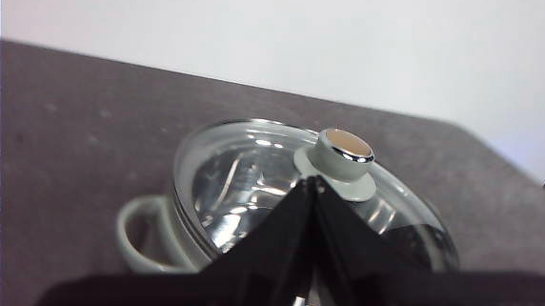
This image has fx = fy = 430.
In the approach direction, what's the distance between the fingertips and the knob seen at column 343, row 155?
Approx. 0.169 m
Give me the side offset to the knob seen at column 343, row 155, measured from the fingertips.
Right by 0.023 m
